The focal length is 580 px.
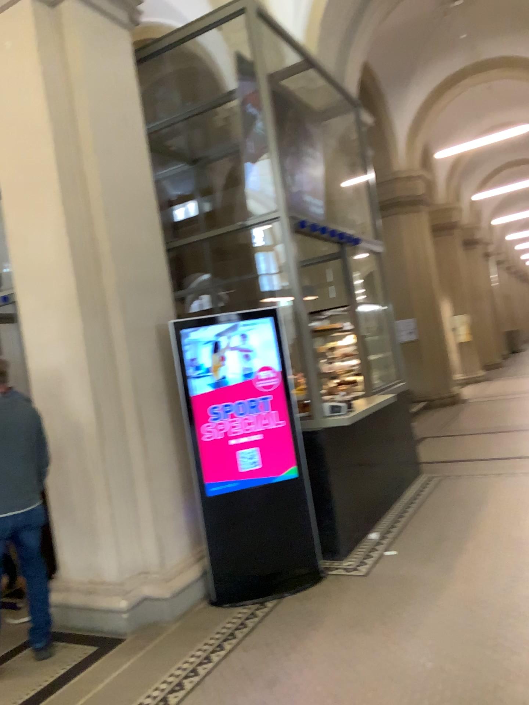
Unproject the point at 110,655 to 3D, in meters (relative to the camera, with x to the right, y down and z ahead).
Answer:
(-0.85, 1.68, 3.20)

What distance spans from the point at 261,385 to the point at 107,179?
167cm

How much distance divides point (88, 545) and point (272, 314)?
6.25 feet

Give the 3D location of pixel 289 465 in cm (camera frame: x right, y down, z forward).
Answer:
(16, 78, 394)

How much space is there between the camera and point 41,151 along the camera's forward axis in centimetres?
363

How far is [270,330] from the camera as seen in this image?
3.95m

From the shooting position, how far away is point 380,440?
4.84 meters

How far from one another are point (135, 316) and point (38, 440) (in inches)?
38.0

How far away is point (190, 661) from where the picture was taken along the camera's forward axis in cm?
301

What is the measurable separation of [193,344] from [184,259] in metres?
1.33

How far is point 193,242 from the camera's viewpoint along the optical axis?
4.67 m

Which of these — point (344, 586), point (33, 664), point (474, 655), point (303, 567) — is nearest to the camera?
point (474, 655)

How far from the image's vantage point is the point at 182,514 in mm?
3803

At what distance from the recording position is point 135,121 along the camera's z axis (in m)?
4.03

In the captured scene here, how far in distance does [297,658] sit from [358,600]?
0.64m

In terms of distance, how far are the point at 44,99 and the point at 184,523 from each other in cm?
282

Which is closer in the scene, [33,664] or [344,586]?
[33,664]

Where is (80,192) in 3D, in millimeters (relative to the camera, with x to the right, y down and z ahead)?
(-1171, -995, 3678)

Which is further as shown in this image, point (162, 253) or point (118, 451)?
point (162, 253)

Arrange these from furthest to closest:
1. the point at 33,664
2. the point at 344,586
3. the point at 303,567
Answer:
the point at 303,567, the point at 344,586, the point at 33,664

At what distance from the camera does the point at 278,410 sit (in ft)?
12.9

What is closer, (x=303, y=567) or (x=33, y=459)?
(x=33, y=459)

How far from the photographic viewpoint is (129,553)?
11.9 feet
